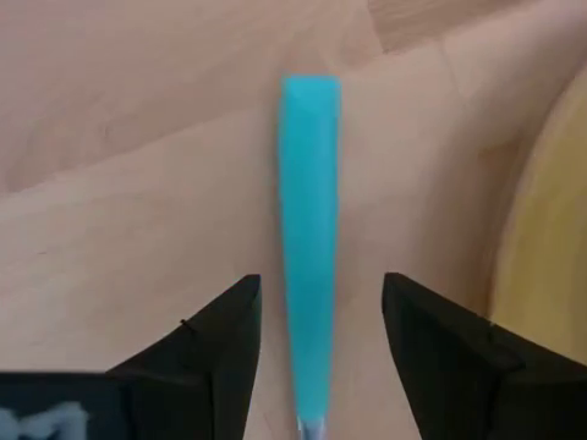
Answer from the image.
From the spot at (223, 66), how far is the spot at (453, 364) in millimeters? It's about 114 millimetres.
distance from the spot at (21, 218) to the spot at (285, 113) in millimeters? Approximately 91 millimetres.
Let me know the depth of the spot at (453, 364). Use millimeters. That's 71 millimetres.
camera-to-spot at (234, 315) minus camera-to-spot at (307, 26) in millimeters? About -64 millimetres.
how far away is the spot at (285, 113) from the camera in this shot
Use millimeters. Roughly 128 millimetres from the viewpoint.
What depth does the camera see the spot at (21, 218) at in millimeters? The depth is 124 millimetres.
